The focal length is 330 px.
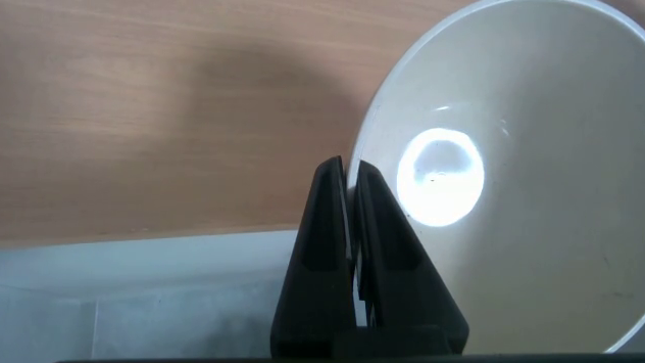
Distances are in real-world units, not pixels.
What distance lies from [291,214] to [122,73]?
0.429ft

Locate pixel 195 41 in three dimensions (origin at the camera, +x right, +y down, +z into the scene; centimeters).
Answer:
(-8.3, -9.1, 21.8)

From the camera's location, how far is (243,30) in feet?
0.757

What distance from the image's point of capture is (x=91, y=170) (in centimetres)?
17.6

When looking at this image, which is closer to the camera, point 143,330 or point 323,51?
point 323,51

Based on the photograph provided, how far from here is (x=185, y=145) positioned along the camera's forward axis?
0.196m

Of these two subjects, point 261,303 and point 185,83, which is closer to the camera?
point 185,83

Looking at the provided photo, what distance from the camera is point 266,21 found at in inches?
9.32

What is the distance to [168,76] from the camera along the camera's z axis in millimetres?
204

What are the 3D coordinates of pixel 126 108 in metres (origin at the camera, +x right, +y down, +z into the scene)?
(-0.112, -0.041, 0.190)

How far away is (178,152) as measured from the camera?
19.3cm

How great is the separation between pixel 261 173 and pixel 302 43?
103 millimetres

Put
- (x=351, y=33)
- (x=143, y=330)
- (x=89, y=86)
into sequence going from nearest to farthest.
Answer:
(x=89, y=86) → (x=351, y=33) → (x=143, y=330)

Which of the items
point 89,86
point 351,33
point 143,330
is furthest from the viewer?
point 143,330

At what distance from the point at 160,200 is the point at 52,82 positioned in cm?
8.7

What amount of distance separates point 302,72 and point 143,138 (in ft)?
0.373

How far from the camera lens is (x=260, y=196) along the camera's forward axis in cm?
20.7

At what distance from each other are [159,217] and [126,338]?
0.771m

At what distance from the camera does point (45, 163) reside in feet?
0.556

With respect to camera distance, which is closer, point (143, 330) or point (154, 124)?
point (154, 124)

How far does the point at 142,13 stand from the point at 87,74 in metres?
0.055

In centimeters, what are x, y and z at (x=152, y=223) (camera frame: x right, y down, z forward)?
(-9.5, 2.4, 18.6)

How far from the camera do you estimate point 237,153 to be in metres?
0.206
